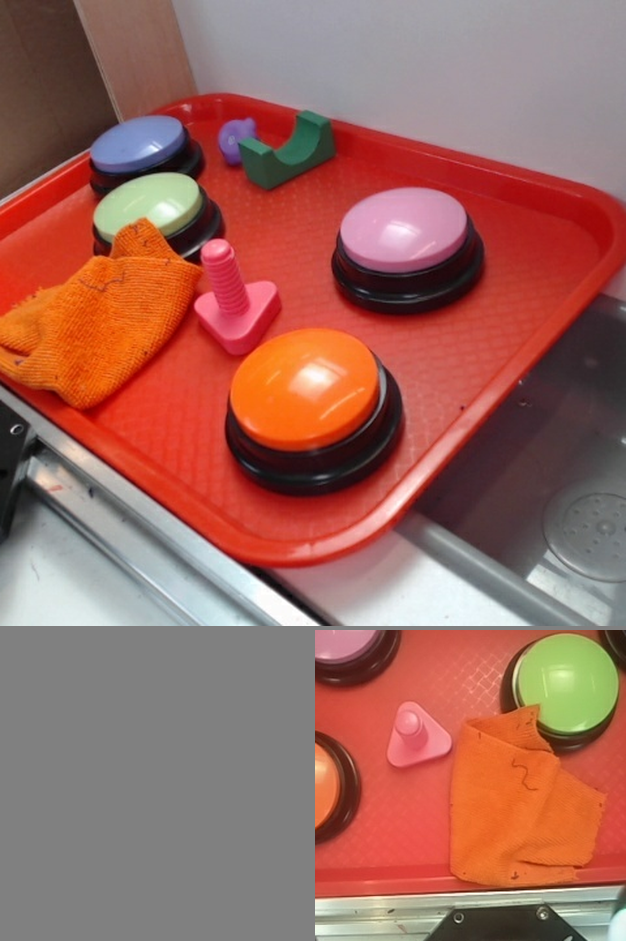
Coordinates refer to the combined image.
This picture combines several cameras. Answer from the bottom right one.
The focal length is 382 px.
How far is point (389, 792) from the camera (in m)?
0.29
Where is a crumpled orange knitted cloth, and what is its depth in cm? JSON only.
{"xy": [513, 806], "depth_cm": 26.6}
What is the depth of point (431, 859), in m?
0.29
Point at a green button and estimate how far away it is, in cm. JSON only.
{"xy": [569, 682], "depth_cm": 26.1}
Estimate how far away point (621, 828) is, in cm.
29.1
